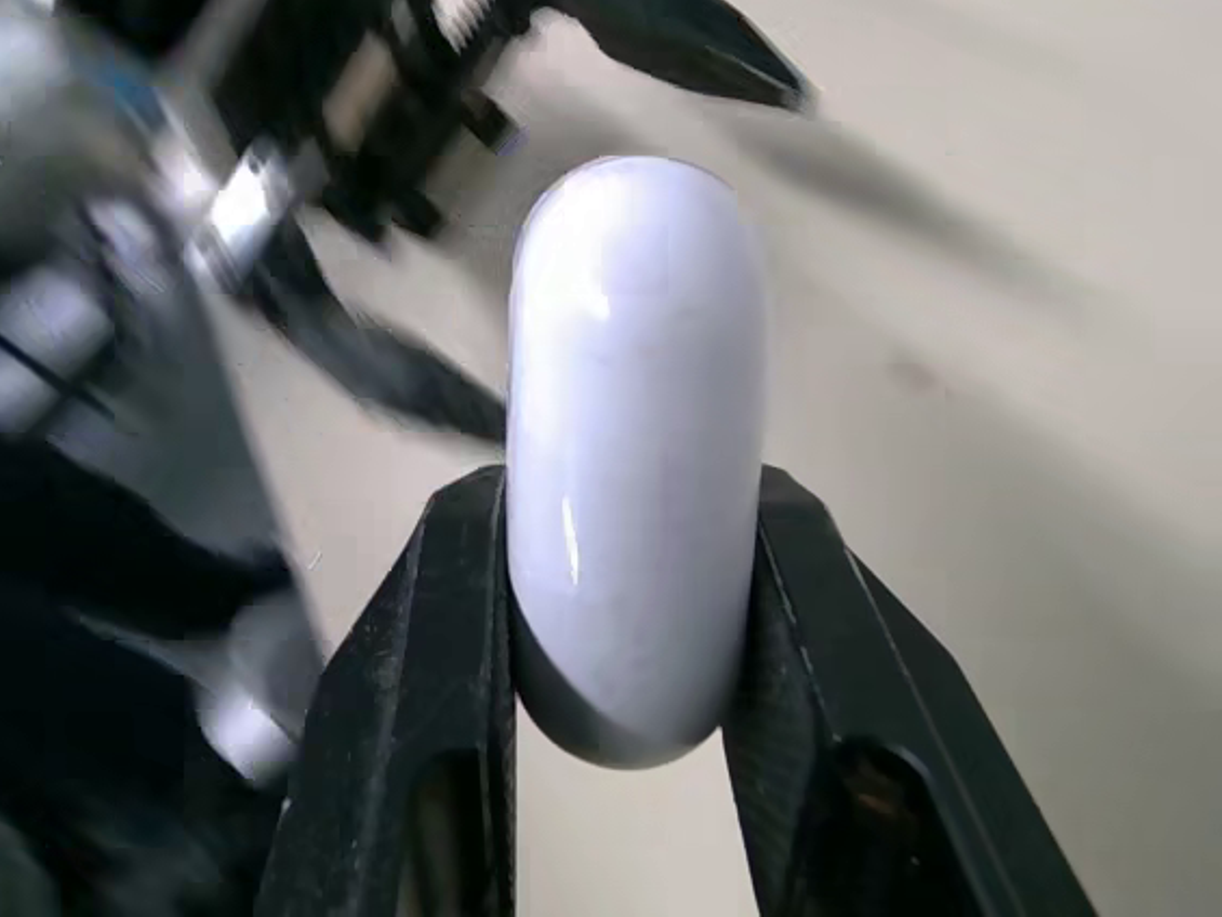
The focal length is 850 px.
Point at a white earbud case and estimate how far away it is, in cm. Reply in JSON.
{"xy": [632, 455], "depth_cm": 6.4}
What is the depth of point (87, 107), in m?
0.201
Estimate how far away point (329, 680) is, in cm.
6.2
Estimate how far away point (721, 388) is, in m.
0.066
